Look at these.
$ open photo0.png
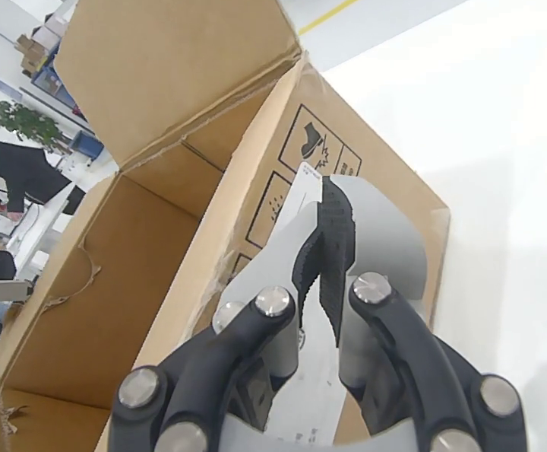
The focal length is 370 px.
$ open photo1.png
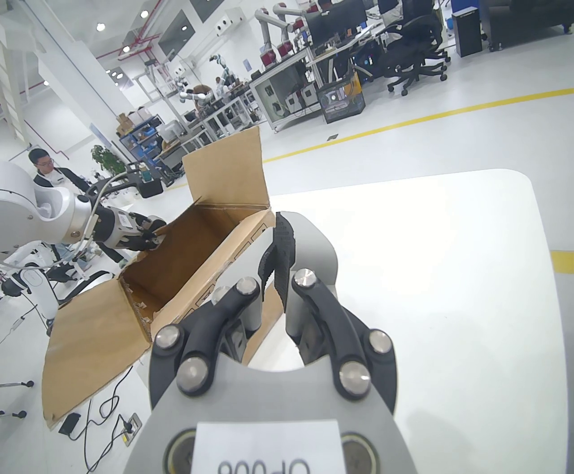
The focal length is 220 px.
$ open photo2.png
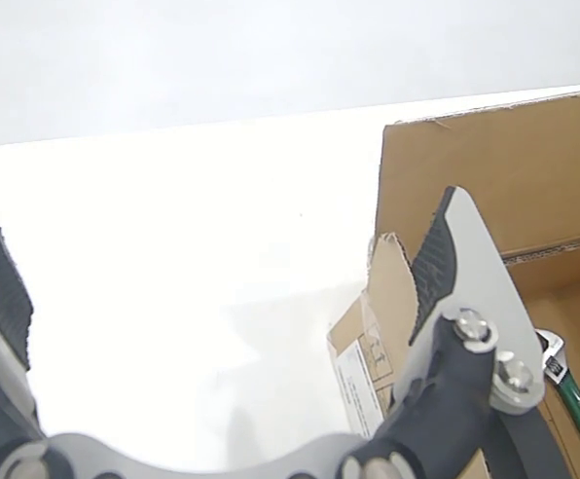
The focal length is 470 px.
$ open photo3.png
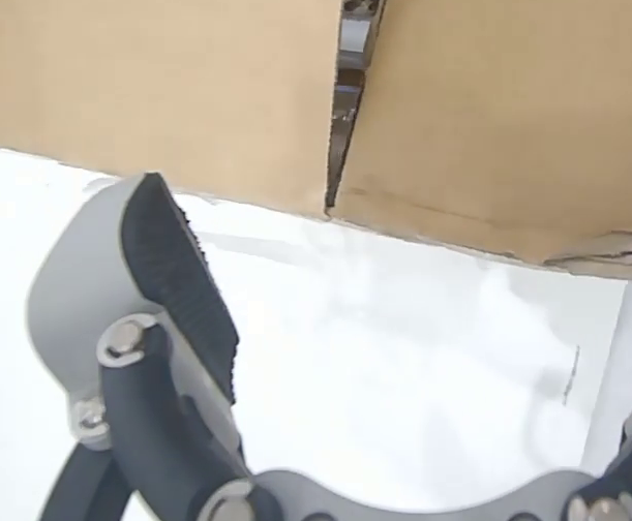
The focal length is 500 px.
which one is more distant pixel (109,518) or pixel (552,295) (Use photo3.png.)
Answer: pixel (552,295)
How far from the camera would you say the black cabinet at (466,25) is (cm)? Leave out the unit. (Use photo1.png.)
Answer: 218.2
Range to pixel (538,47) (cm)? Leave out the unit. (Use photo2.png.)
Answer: 162.0
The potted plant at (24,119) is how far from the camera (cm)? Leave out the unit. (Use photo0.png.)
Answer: 535.9
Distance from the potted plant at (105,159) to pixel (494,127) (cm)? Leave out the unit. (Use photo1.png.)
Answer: 664.6
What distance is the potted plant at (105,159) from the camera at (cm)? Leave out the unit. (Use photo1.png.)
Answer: 488.8
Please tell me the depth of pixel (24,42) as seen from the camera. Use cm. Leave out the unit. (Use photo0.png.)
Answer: 487.6
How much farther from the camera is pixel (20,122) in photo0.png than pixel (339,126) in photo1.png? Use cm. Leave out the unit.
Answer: 272.8
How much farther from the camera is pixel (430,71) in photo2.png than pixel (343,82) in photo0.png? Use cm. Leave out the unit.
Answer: 104.0
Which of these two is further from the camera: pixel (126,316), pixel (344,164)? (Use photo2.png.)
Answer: pixel (344,164)
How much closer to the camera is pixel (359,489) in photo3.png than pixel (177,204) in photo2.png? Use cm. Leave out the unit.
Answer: 15.8
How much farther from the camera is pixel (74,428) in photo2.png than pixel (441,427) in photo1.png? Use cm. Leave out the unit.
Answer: 23.3
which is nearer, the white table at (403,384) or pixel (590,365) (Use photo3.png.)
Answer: pixel (590,365)
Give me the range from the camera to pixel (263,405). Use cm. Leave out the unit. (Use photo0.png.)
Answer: 8.6
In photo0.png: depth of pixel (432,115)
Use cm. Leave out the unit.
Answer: 31.1
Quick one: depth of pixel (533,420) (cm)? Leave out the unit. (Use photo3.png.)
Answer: 30.3
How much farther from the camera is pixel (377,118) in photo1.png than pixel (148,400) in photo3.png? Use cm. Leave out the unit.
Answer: 219.4
